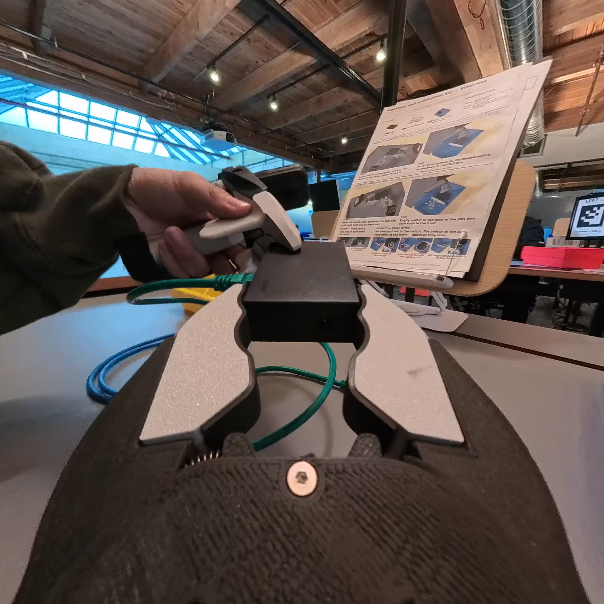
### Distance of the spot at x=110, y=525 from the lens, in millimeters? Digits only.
46

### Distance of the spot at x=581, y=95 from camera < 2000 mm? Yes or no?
No.

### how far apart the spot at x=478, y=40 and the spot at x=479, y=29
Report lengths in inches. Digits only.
7.7

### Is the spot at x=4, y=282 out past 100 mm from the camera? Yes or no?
Yes.

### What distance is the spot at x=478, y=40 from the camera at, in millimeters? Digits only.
2689

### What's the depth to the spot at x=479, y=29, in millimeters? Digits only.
2529

